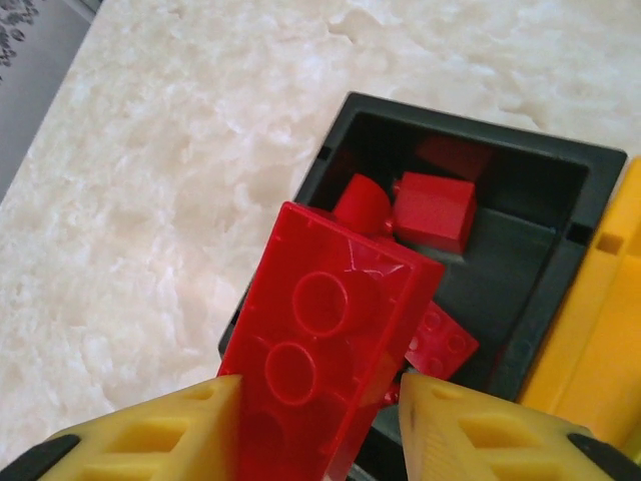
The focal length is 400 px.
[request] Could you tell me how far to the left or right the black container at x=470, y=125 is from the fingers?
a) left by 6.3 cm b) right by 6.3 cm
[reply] b) right by 6.3 cm
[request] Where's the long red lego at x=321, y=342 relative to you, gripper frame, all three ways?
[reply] left by 0.1 cm; up by 1.9 cm; back by 0.4 cm
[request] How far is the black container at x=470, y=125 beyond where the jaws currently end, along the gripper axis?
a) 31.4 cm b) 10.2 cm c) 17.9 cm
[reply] b) 10.2 cm
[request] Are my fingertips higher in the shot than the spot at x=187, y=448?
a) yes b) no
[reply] a) yes
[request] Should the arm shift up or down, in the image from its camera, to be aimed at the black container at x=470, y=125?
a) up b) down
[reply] a) up
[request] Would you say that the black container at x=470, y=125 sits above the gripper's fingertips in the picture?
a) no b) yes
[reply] b) yes
